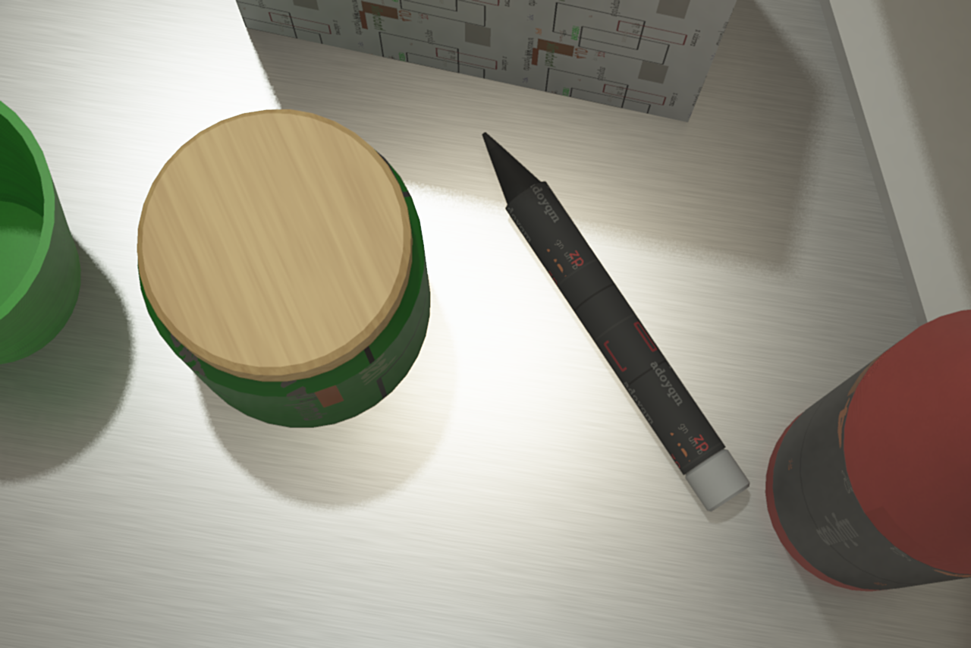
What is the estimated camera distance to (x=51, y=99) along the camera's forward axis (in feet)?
1.908

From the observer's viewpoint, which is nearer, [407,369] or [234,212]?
[234,212]

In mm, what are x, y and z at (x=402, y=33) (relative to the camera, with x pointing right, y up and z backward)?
(-27, 96, -557)

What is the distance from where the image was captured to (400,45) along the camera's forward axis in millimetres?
568

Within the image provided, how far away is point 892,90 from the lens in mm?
572

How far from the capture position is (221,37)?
586mm

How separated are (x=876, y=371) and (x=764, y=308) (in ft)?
0.488

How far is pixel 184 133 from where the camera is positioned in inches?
22.81

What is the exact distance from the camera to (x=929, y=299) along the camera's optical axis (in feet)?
1.831

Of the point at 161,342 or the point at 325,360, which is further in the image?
the point at 161,342

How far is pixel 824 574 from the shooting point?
53.7cm

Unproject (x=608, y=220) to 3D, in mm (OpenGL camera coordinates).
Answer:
(42, 35, -574)

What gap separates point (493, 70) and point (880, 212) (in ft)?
0.460

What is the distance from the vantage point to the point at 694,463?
543 millimetres

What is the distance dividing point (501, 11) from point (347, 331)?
0.118 metres

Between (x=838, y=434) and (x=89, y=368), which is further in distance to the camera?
(x=89, y=368)

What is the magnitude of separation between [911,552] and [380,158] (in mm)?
181
